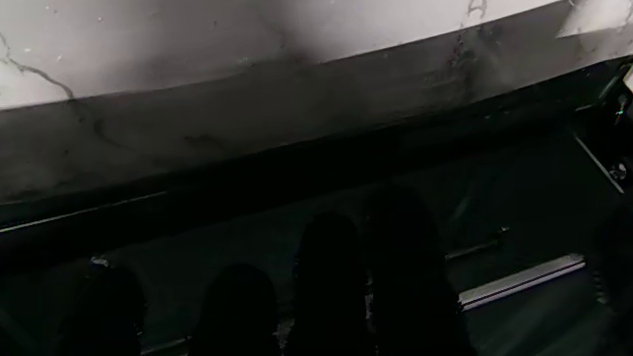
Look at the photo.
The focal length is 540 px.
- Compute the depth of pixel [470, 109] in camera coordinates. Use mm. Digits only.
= 179
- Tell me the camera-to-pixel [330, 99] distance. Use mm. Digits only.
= 198
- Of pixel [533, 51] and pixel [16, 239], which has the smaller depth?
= pixel [16, 239]
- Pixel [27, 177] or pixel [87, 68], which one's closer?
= pixel [87, 68]
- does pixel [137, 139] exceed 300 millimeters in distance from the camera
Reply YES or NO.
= NO.
